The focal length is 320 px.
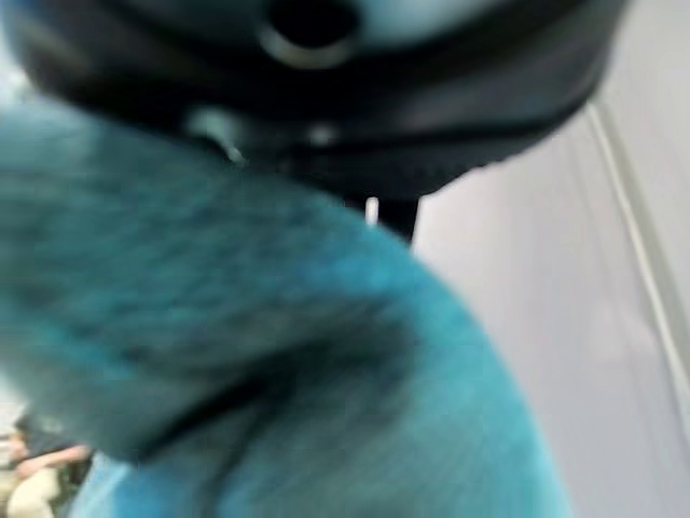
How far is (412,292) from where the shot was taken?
0.066 metres

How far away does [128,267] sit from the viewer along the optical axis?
0.053 meters

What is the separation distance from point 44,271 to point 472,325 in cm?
7.8

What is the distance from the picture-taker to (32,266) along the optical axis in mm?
51

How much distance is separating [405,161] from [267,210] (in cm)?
2.9

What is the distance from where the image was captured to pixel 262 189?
0.062 meters

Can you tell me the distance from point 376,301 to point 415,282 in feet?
0.033

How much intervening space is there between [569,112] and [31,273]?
9.7 centimetres

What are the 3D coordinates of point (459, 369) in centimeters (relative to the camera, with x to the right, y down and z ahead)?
(2.2, 1.9, 6.3)

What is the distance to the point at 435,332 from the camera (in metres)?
0.065

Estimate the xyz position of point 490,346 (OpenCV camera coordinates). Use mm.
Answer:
(32, 17, 70)

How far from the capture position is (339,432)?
0.175 ft

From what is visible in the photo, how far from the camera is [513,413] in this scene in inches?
2.54

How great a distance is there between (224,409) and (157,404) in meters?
0.011

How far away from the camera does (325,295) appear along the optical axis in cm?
6.1

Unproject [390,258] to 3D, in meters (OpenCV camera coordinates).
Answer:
(0.010, -0.002, 0.067)

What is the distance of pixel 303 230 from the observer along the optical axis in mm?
62

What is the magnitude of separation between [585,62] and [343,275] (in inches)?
2.08
